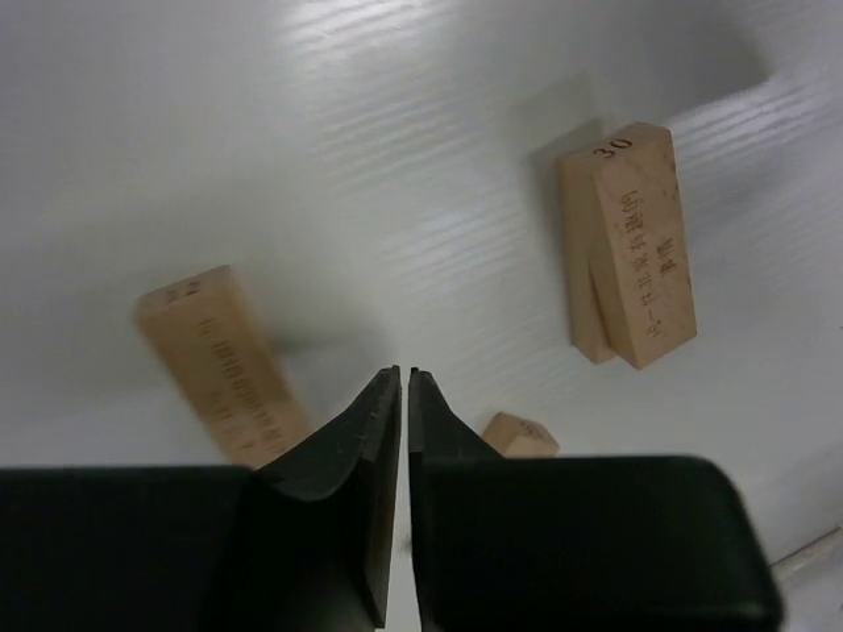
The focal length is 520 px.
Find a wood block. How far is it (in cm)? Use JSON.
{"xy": [198, 321], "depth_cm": 13.1}
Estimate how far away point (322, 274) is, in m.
0.150
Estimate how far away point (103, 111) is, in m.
0.114
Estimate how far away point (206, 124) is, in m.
0.122
